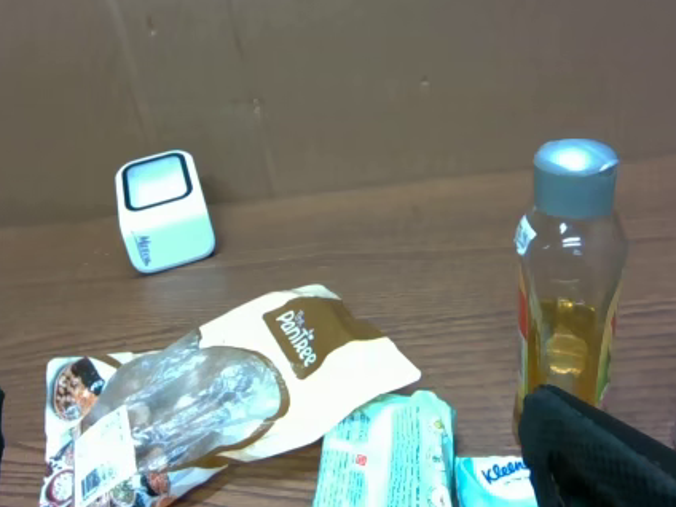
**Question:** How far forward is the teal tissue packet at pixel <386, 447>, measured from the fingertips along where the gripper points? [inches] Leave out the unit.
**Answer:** 4.7

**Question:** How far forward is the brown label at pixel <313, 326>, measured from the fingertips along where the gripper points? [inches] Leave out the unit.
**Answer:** 8.5

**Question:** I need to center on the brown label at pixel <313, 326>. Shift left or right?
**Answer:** right

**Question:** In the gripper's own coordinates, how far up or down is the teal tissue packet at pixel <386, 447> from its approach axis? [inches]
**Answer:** down: 5.7

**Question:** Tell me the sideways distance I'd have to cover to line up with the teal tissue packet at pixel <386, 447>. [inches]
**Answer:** right: 2.2

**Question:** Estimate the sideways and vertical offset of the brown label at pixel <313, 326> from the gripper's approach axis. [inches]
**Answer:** right: 1.0; down: 5.5

